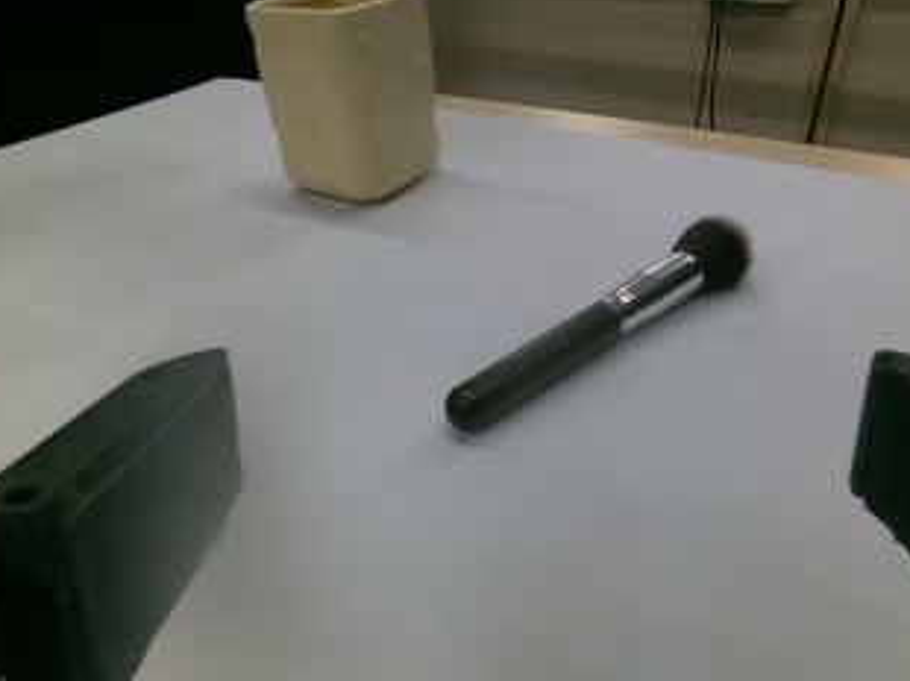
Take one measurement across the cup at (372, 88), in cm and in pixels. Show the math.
Actual size ≈ 9.7 cm
Opposite edges: (268, 106), (433, 79)
Size in pixels = √((433 - 268)² + (106 - 79)²) = 167 px
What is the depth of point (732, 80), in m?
1.40
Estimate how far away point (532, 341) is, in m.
0.24
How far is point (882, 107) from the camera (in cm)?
130.4
